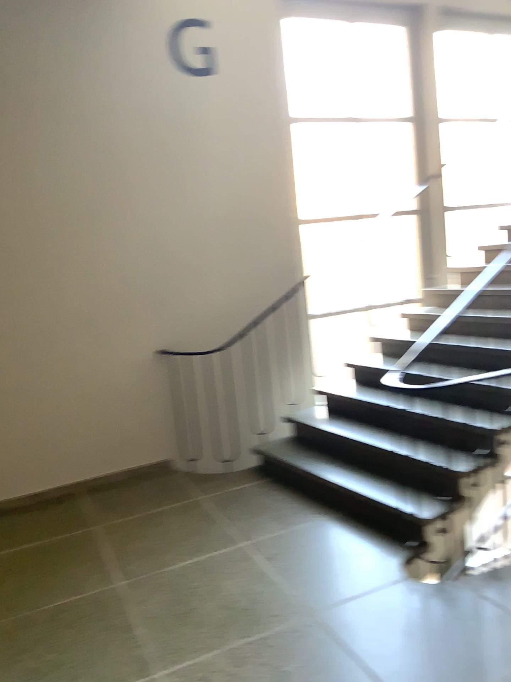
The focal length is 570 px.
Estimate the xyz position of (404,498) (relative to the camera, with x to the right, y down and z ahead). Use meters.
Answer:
(0.81, 0.87, 3.10)

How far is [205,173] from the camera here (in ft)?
14.2

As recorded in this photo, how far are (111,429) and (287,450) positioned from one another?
132cm

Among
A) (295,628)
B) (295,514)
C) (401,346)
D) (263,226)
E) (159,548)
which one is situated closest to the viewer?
(295,628)

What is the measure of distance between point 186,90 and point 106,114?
641 millimetres

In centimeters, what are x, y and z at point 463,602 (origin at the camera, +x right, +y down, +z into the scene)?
(87, 111, 239)

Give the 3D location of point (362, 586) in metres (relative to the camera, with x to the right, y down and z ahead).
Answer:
(0.48, 1.13, 2.59)

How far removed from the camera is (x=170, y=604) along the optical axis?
259 cm

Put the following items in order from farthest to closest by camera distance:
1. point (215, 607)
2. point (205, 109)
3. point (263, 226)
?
point (263, 226) > point (205, 109) > point (215, 607)

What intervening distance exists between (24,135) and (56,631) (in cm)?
299

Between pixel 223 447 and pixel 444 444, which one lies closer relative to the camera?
pixel 444 444

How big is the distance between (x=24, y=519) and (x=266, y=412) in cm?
197

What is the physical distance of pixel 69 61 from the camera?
383 centimetres

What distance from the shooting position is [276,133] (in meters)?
4.57

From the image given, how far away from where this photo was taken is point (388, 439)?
358 centimetres

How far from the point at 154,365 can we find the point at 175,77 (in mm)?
2132

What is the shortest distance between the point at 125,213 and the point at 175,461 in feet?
6.27

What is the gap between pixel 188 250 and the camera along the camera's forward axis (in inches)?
171

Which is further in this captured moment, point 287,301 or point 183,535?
point 287,301

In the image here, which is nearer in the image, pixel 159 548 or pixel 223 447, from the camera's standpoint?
pixel 159 548

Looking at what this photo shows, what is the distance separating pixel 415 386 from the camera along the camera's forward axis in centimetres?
392

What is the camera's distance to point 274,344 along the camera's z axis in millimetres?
4711

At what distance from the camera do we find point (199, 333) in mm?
4434
